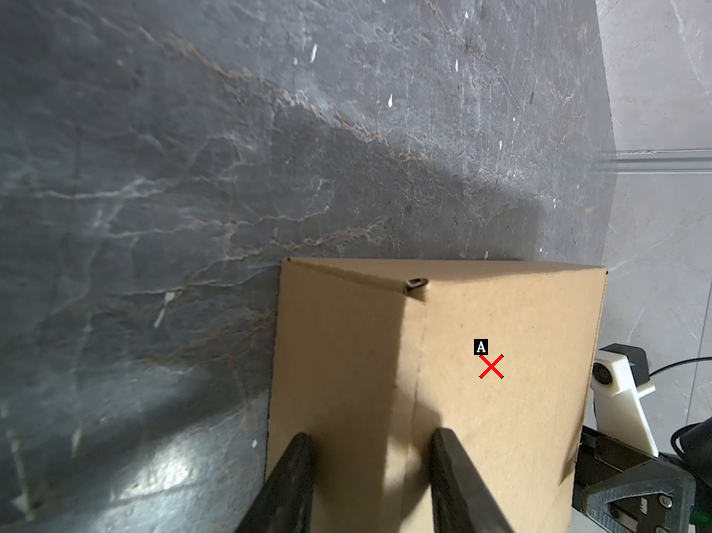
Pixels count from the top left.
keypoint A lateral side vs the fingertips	right
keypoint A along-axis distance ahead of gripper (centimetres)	2.3
